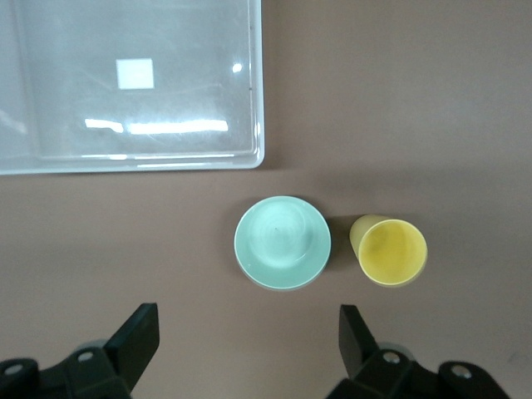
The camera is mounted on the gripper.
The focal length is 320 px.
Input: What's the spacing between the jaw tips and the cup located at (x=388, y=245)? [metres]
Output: 0.311
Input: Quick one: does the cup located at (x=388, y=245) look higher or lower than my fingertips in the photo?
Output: higher
